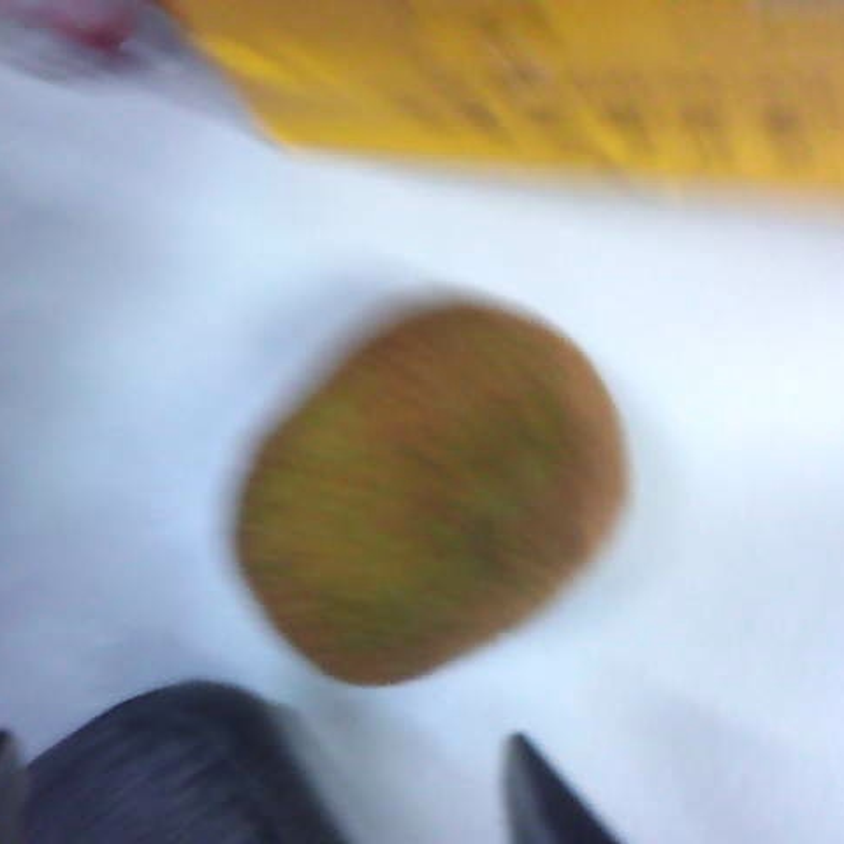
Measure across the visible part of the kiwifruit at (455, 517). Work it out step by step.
Actual size ≈ 5.0 cm
Endpoints: (321, 383), (544, 606)
Apparent size = √((544 − 321)² + (606 − 383)²) = 315 px
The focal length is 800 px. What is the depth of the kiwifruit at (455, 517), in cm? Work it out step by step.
Distance = focal length × actual size / apparent size = 800 × 5.0 / 315 = 12.7 cm
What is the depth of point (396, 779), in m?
0.161
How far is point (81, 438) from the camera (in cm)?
18.9
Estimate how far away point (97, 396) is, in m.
0.189
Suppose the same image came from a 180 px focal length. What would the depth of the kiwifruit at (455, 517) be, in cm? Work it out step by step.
Distance = focal length × actual size / apparent size = 180 × 5.0 / 315 = 2.9 cm
